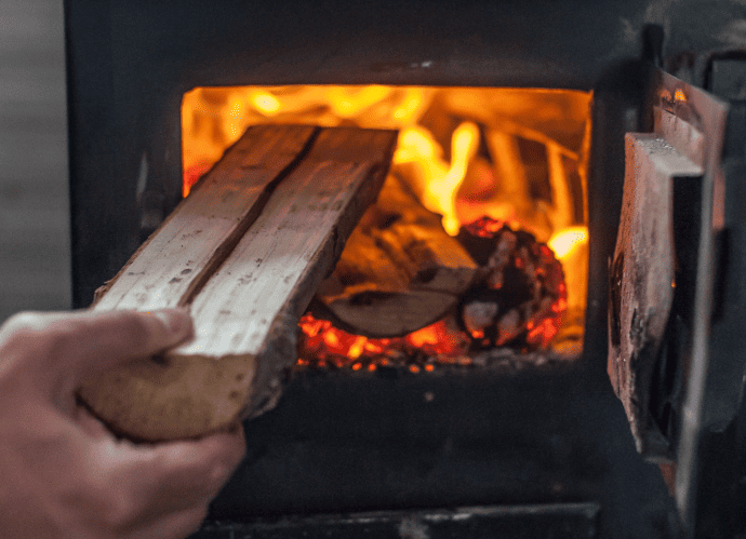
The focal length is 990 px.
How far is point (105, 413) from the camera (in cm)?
42.8
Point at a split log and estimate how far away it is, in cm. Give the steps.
Location: (239, 278)
Edge pixels: (129, 435), (341, 129)
Apparent span = sqrt((341 - 129)**2 + (435 - 129)**2) = 372 px
Real span ~ 18.9 cm
Distance = focal length * real span / apparent span = 990 * 18.9 / 372 = 50.3 cm
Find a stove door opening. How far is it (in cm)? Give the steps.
Location: (438, 221)
Edge pixels: (185, 102), (584, 290)
Apparent span = sqrt((584 - 185)**2 + (290 - 102)**2) = 441 px
Real span ~ 30.7 cm
Distance = focal length * real span / apparent span = 990 * 30.7 / 441 = 68.9 cm
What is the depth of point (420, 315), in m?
0.631
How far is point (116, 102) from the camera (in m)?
0.628
